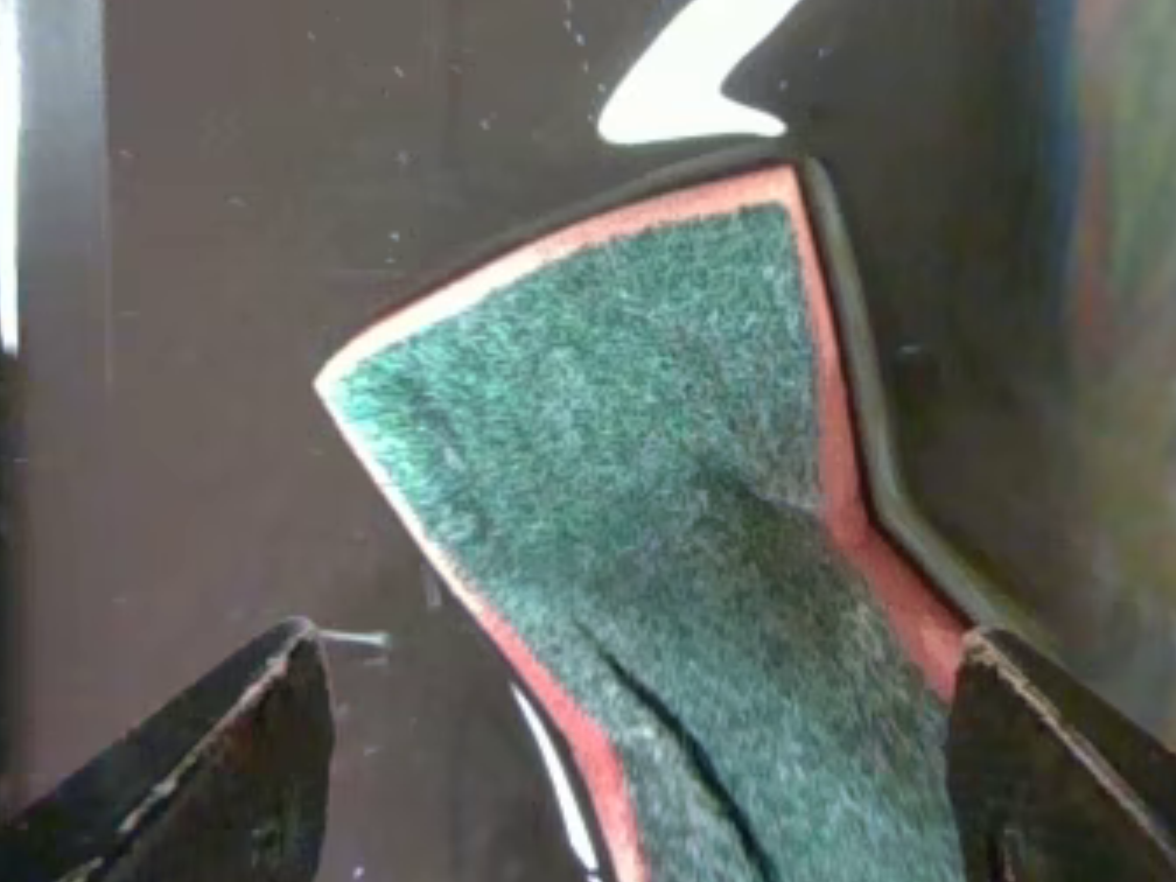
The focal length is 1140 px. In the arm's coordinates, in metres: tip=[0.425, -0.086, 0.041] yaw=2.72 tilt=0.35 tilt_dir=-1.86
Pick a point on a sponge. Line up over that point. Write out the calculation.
Sponge: pixel (642, 411)
Spot straight below the gripper: (643, 597)
Error right in the image ≈ -0.001 m
Error up in the image ≈ 0.019 m
Image right, in the arm's axes = (cos(yaw), sin(yaw)) = (cos(2.72), sin(2.72)) = (-0.912, 0.409)
Image up, in the arm's axes = (-sin(yaw), cos(yaw)) = (-0.409, -0.912)
Move = error right × image right + error up × image up = -0.001 × (-0.912, 0.409) + 0.019 × (-0.409, -0.912) = (-0.007, -0.018) m
Target = tip + move = (0.425, -0.086) + (-0.007, -0.018) = (0.418, -0.104) m
Distance to move = √((-0.007)² + (-0.018)²) = 0.019 m
Lined up already (within 0.02 m)? 0.019 < 0.02, so yes
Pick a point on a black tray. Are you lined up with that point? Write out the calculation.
Black tray: pixel (330, 71)
Spot straight below the gripper: (643, 597)
Error right in the image ≈ -0.039 m
Error up in the image ≈ 0.056 m
Image right, in the arm's axes = (cos(yaw), sin(yaw)) = (cos(2.72), sin(2.72)) = (-0.912, 0.409)
Image up, in the arm's axes = (-sin(yaw), cos(yaw)) = (-0.409, -0.912)
Move = error right × image right + error up × image up = -0.039 × (-0.912, 0.409) + 0.056 × (-0.409, -0.912) = (0.013, -0.067) m
Target = tip + move = (0.425, -0.086) + (0.013, -0.067) = (0.438, -0.153) m
Distance to move = √(0.013² + (-0.067)²) = 0.068 m
Lined up (within 0.02 m)? 0.068 ≥ 0.02, so no
